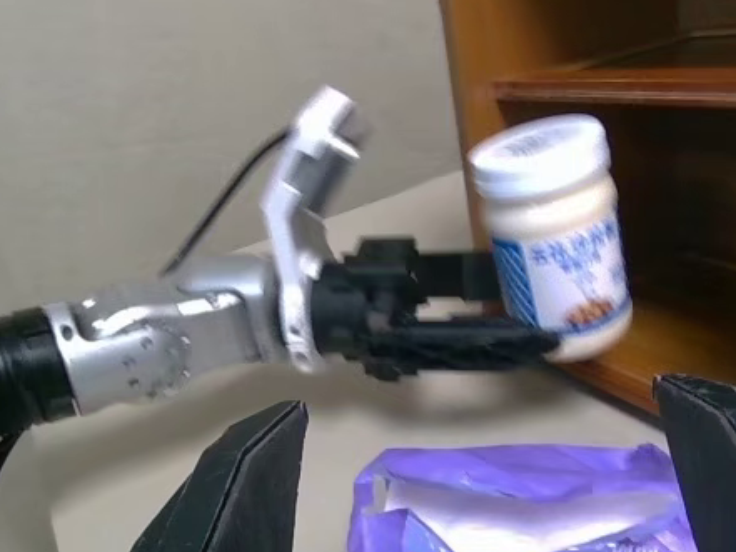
The breadth of the jar @ (x=541, y=172) is about 6 centimetres.
The depth of the jar @ (x=541, y=172) is 27 centimetres.
At full length, the jar @ (x=541, y=172) measures close to 11 centimetres.
